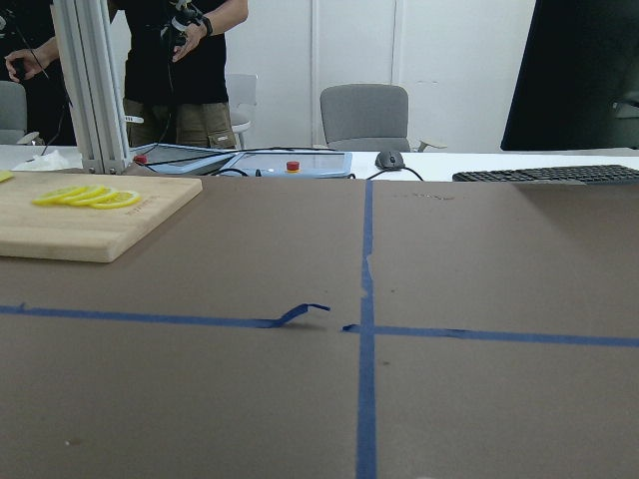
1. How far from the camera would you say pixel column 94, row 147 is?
The depth is 27 in.
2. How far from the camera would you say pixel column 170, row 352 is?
The depth is 12 in.
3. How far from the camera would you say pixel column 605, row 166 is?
The depth is 44 in.
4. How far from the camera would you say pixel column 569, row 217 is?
The depth is 22 in.
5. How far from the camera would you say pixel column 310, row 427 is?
The depth is 10 in.
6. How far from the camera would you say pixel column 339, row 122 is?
The depth is 85 in.
